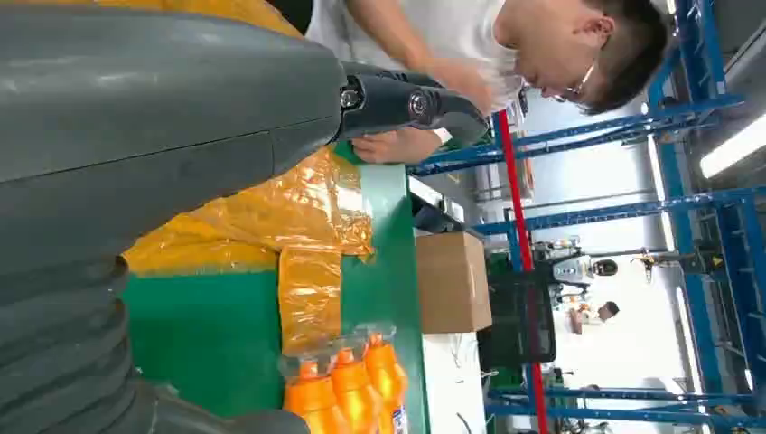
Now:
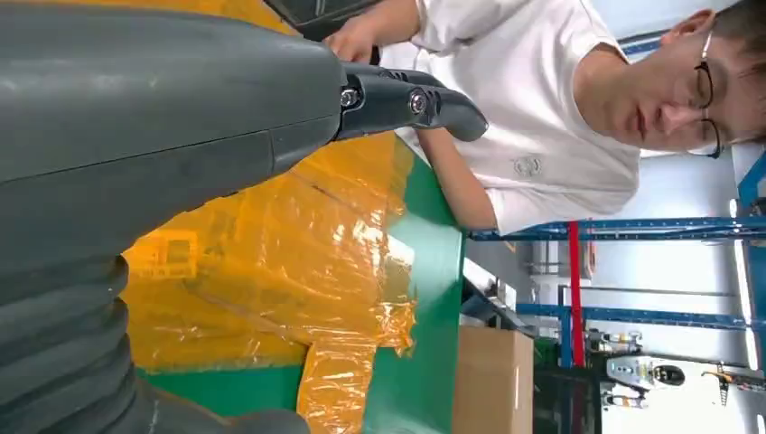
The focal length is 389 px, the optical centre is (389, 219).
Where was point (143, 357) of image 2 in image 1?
[132, 261]
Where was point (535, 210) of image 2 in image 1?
hidden
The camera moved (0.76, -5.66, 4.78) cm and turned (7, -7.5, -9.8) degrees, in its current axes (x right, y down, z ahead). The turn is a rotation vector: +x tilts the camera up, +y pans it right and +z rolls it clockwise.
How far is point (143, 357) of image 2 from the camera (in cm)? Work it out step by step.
In image 1: (132, 261)
Lens distortion: small
Without the rotation = (132, 261) rotated by (-7, 7.5, 9.8) degrees = (190, 267)
Disparity in y = 267 - 357 = -90 px
Pixels from centre = 267 - 219 = 48 px
Depth = (focal length * move down - pixels from centre * move ahead) / disparity = (389 * (-5.66) - 48 * 4.78) / (-90) = (-2201.74 - 229.44) / (-90) = -2431.18 / (-90) = 27.0 cm
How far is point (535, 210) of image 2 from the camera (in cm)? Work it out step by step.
In image 1: hidden, so can't triangulate
Estimated depth ≈ 71.6 cm
